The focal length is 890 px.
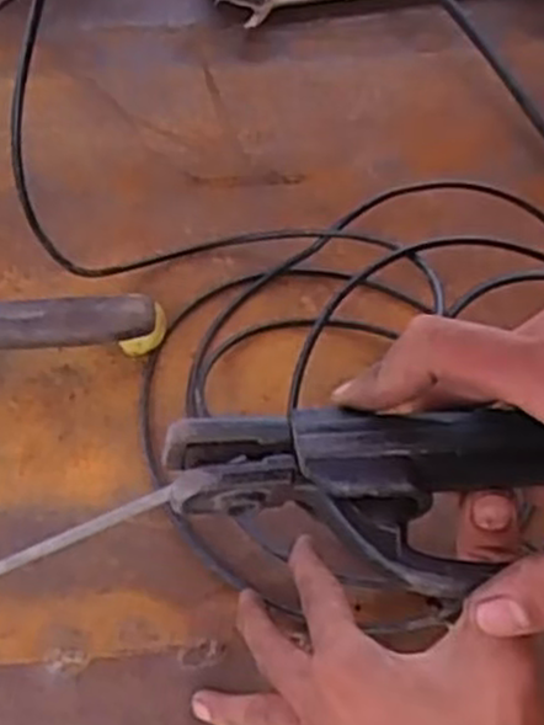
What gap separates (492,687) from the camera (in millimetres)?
316

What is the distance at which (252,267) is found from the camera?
55.6 cm

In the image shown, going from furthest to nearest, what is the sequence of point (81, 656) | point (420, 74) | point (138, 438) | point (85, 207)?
point (420, 74) > point (85, 207) > point (138, 438) > point (81, 656)

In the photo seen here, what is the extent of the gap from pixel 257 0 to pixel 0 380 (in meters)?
0.338

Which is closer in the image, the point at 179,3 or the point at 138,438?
the point at 138,438

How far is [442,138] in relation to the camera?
2.019 ft

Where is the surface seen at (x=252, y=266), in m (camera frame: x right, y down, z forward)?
(-0.012, -0.060, 0.557)

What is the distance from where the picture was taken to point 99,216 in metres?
0.562

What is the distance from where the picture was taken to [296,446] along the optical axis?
0.949 feet

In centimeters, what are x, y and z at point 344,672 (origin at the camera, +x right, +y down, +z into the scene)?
(2.6, 11.5, 34.9)

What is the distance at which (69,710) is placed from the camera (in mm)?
430

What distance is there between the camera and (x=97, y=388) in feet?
1.674

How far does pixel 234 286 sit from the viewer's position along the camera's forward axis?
0.549 m

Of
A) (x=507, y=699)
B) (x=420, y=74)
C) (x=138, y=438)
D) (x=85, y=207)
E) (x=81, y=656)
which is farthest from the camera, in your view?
(x=420, y=74)

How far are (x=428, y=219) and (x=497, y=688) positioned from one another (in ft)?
1.052

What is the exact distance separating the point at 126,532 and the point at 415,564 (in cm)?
21.9

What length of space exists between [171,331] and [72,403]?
0.241 feet

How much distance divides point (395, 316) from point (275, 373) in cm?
8.6

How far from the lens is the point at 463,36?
0.656 m

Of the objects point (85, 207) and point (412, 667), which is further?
point (85, 207)

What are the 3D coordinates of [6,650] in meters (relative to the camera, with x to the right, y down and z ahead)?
(-0.129, 0.140, 0.434)

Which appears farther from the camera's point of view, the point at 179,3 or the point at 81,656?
the point at 179,3

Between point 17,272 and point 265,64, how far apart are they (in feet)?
0.783
